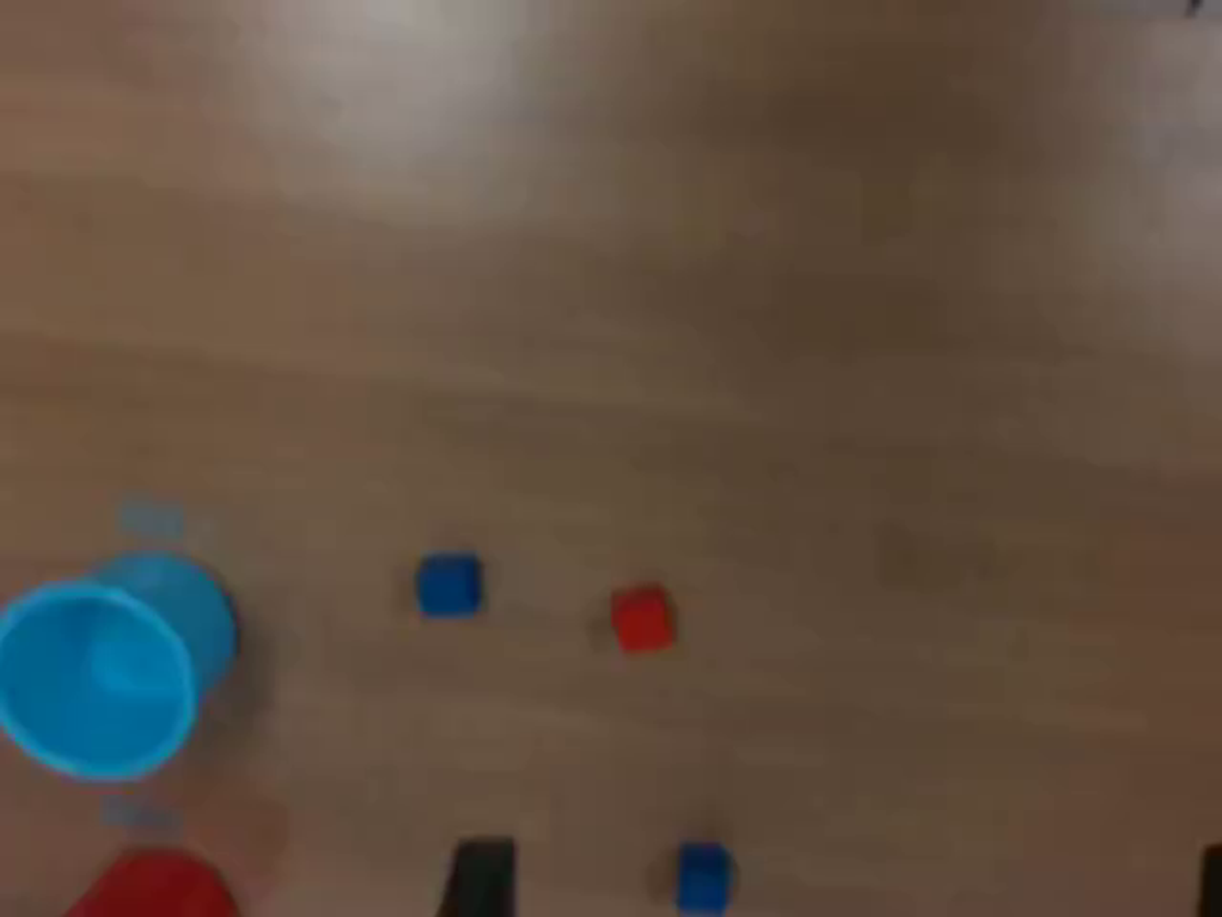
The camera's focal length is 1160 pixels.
<question>please estimate depth for the blue cup
Reply in plain English.</question>
<answer>Estimated at 60.8 cm.</answer>
<question>open gripper how much for the red cube located at <644, 618>? Reply in plain English.</question>
<answer>3.3 cm wide.</answer>
